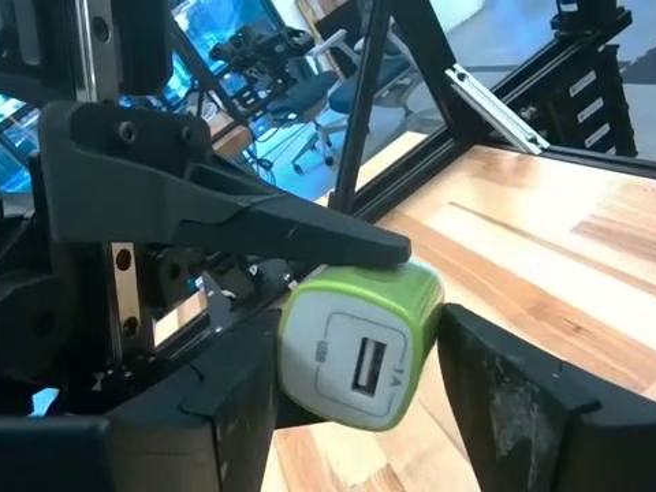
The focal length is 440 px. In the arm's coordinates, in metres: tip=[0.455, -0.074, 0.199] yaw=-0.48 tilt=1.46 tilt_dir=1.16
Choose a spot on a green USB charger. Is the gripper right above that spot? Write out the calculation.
Green USB charger: at (361, 346)
Spot straight below the gripper: (364, 327)
Offset right in the picture ≈ 0.003 m
Offset up in the picture ≈ -0.021 m
Picture right, in the arm's axes = (cos(yaw), sin(yaw)) = (cos(-0.48), sin(-0.48)) = (0.887, -0.462)
Picture up, in the arm's axes = (-sin(yaw), cos(yaw)) = (0.462, 0.887)
Move = offset right × picture right + offset up × picture up = 0.003 × (0.887, -0.462) + (-0.021) × (0.462, 0.887) = (-0.007, -0.020) m
New position = tip + move = (0.455, -0.074) + (-0.007, -0.020) = (0.448, -0.094) m
Distance to move = √((-0.007)² + (-0.020)²) = 0.021 m
Lined up (within 0.02 m)? 0.021 ≥ 0.02, so no
